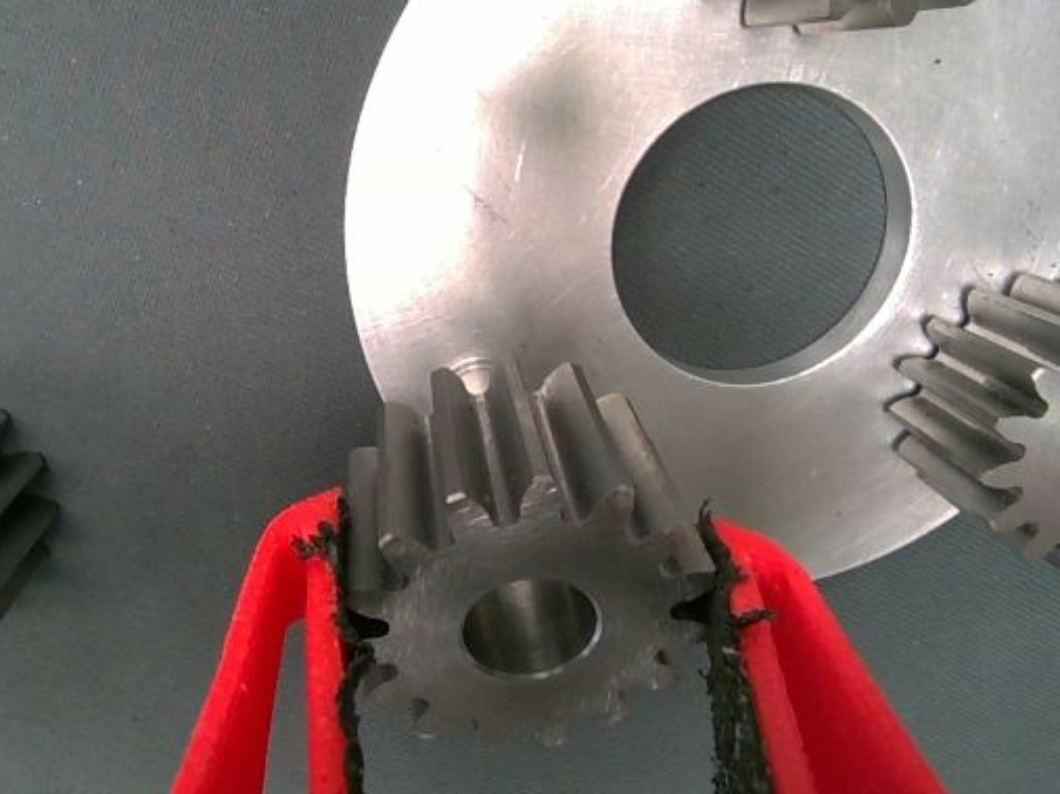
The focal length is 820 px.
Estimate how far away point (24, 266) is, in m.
0.14
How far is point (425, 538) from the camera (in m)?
0.08
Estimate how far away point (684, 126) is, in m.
0.14
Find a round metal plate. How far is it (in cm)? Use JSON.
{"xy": [557, 42], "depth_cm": 12.6}
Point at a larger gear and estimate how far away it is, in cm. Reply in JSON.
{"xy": [530, 550], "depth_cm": 8.2}
